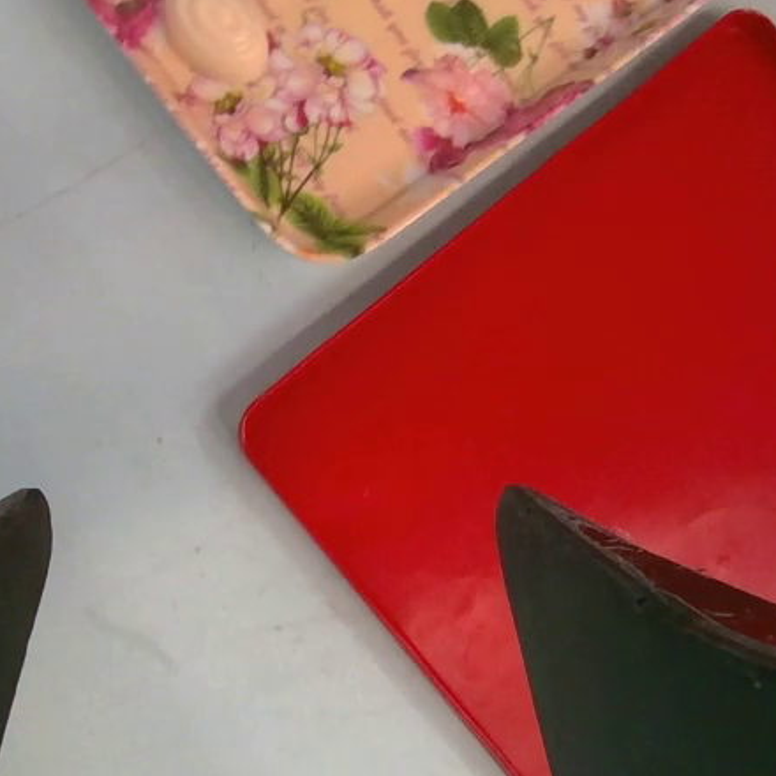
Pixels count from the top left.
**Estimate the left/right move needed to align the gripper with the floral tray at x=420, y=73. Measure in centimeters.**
right 5.1

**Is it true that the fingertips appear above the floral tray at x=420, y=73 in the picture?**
no

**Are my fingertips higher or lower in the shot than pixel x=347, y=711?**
higher

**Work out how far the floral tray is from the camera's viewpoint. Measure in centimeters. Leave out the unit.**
26.2

